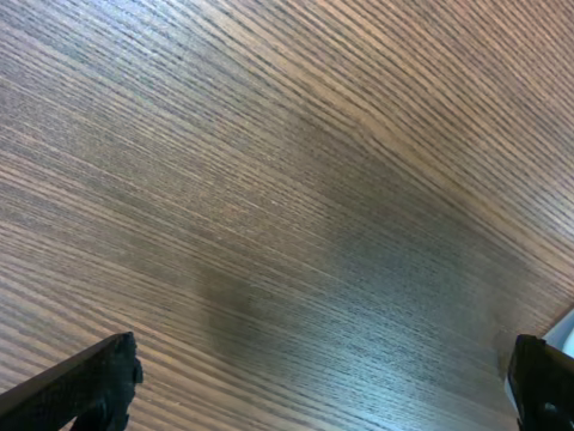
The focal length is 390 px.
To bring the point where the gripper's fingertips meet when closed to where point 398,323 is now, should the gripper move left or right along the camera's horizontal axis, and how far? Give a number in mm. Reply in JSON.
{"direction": "right", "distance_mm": 46}

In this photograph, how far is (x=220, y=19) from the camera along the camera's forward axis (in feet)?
0.448

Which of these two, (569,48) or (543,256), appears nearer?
(569,48)

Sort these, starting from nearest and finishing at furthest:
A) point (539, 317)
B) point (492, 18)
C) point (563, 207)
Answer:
point (492, 18), point (563, 207), point (539, 317)

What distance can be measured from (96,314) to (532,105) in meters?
0.207

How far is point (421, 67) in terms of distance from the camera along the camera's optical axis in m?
0.143

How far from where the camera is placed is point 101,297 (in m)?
0.176

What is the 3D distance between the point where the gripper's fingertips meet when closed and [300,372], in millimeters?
112

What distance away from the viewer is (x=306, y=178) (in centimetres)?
15.9

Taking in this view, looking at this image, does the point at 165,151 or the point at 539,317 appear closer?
the point at 165,151

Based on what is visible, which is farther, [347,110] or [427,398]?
[427,398]

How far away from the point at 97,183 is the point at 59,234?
2.8 centimetres

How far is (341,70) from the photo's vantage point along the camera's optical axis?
0.470 ft

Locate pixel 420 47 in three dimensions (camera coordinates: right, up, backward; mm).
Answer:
(50, 63, -140)

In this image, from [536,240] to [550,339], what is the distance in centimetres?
6.2

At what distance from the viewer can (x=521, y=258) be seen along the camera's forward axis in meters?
0.176

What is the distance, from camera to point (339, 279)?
17.7 centimetres

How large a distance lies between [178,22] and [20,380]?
17.5 cm

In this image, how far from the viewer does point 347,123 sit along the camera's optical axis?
151 mm

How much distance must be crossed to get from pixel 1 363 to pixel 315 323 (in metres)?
0.142

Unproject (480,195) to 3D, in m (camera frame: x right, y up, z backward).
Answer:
(0.085, 0.009, -0.163)

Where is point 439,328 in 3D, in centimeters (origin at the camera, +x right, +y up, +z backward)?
(7.7, -5.7, -19.0)

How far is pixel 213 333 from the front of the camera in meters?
0.185

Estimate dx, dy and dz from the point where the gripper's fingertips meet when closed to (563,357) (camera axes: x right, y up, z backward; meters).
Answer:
(0.047, 0.005, 0.022)

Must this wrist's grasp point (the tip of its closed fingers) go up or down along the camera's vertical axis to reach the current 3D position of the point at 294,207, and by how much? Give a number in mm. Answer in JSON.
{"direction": "up", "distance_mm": 37}

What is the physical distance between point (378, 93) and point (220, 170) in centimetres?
6.8

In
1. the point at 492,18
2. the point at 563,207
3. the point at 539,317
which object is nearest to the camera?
the point at 492,18
